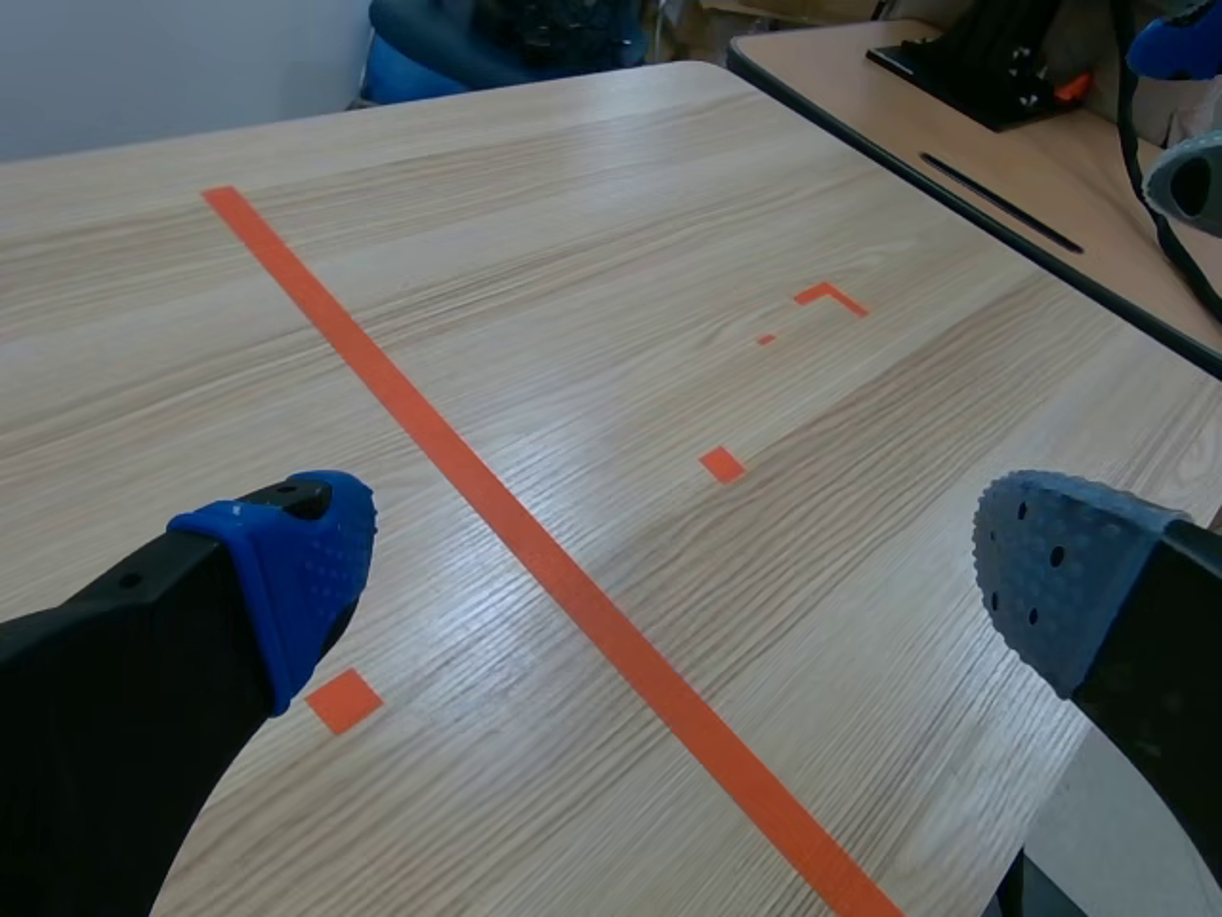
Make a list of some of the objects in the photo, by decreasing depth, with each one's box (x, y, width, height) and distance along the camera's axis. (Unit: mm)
blue chair: [367, 0, 280, 101], 1210 mm
orange tape square: [701, 447, 46, 36], 395 mm
orange tape strip: [202, 187, 699, 730], 288 mm
orange tape square: [307, 669, 77, 67], 272 mm

